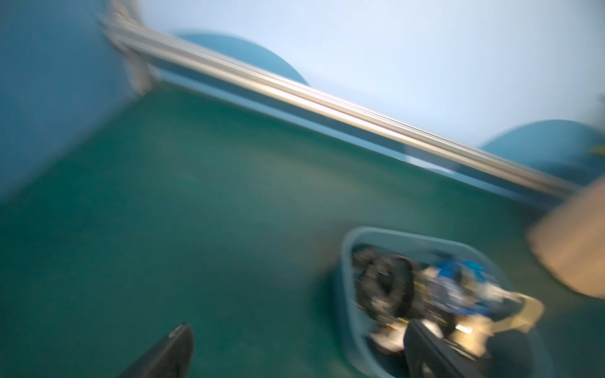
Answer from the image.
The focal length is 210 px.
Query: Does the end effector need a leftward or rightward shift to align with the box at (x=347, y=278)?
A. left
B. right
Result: B
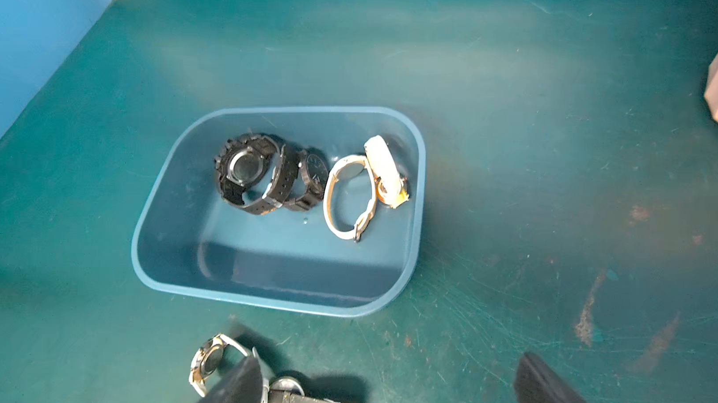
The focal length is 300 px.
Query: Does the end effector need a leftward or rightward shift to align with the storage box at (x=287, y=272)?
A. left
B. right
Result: A
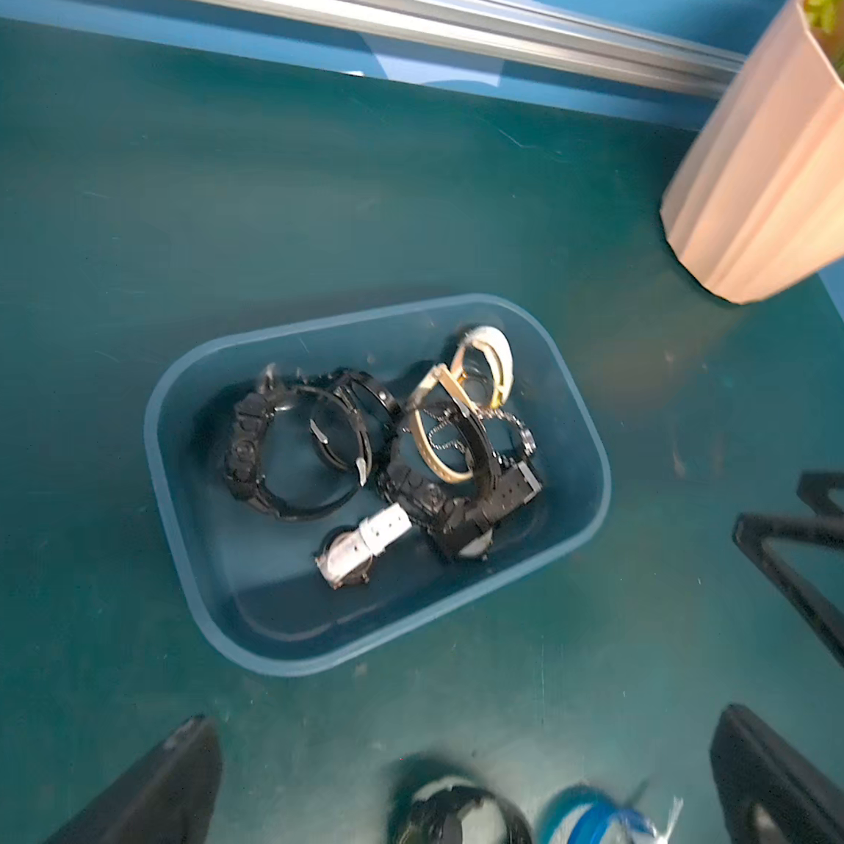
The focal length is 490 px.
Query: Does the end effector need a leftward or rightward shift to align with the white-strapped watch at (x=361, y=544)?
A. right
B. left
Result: B
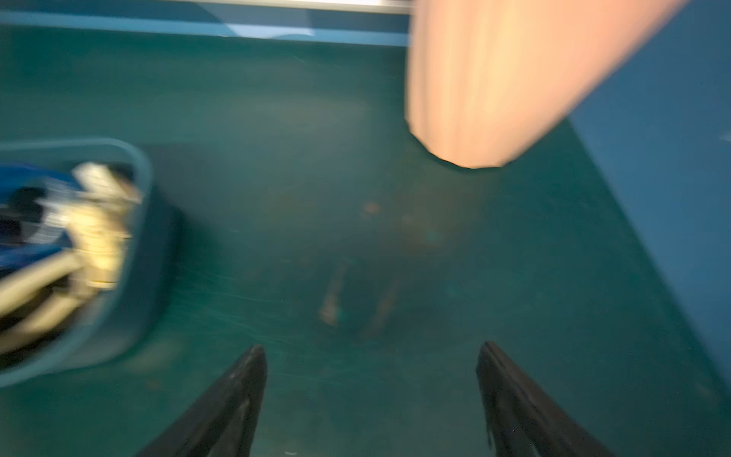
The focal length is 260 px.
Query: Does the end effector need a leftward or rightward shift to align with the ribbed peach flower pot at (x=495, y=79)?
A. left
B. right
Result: B
